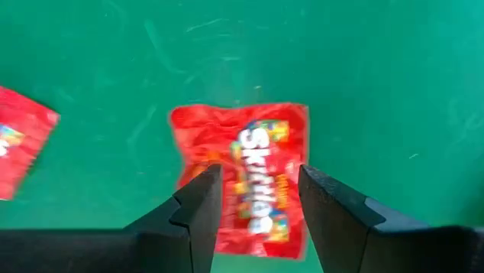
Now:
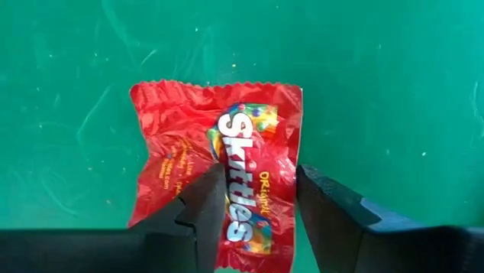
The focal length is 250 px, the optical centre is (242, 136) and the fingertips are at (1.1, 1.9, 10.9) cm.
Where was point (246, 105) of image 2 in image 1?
[263, 122]
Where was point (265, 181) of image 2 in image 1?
[284, 181]
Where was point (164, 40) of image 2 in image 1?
[200, 70]
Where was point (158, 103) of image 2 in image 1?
[192, 122]
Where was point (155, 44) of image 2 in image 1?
[193, 73]
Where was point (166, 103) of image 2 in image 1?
[199, 122]
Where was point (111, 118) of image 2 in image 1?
[157, 130]
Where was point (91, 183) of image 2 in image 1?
[141, 185]
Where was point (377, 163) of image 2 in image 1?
[375, 164]
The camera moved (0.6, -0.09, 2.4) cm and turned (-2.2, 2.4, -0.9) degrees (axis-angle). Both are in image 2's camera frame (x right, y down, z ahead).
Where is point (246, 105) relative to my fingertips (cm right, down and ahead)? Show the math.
In image 1: (263, 122)
Lens distortion: small
Corrected for the turn = (263, 122) rotated by (2.2, -2.4, 0.9) degrees = (253, 113)
Shift in y = 113 - 105 = 8 px, too small to triangulate
Depth by eye ~ 9.6 cm
Right of the camera = (x - centre x) * depth / focal length = (246 - 242) * 9.6 / 250 = 0.2 cm
Down from the camera = (y - centre y) * depth / focal length = (105 - 136) * 9.6 / 250 = -1.2 cm
Offset = (right, down, depth) - fingertips = (0.2, -1.2, 9.6) - (1.1, 1.9, 10.9) = (-0.9, -3.1, -1.3) cm
Between the fingers? no
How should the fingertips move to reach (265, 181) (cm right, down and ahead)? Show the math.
In image 1: (284, 181)
Lens distortion: small
Corrected for the turn = (284, 181) rotated by (2.2, -2.4, 0.9) degrees = (272, 171)
Shift in y = 171 - 181 = -10 px
Pixels from centre = 171 - 136 = 35 px
Depth = (focal length * move down - pixels from centre * move ahead) / shift = (250 * (-0.09) - 35 * 2.4) / (-10) = (-22.5 - 84) / (-10) = -106.5 / (-10) = 10.7 cm
Right of the camera = (x - centre x) * depth / focal length = (265 - 242) * 10.7 / 250 = 1.0 cm
Down from the camera = (y - centre y) * depth / focal length = (181 - 136) * 10.7 / 250 = 1.9 cm
Offset = (right, down, depth) - fingertips = (1.0, 1.9, 10.7) - (1.1, 1.9, 10.9) = (-0.1, 0.0, -0.2) cm
Between the fingers? yes
